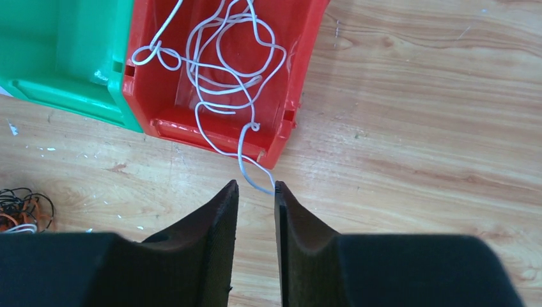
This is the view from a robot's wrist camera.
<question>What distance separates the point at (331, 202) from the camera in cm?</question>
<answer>It's 28.7 cm away.</answer>
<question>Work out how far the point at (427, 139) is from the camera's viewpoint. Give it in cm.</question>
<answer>Estimated at 26.5 cm.</answer>
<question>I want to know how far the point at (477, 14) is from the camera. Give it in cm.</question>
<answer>Close to 23.7 cm.</answer>
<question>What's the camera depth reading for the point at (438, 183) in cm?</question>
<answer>The point at (438, 183) sits about 27.6 cm away.</answer>
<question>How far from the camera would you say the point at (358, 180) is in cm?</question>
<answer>Maybe 28.0 cm.</answer>
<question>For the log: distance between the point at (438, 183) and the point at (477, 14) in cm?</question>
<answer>~15.6 cm</answer>
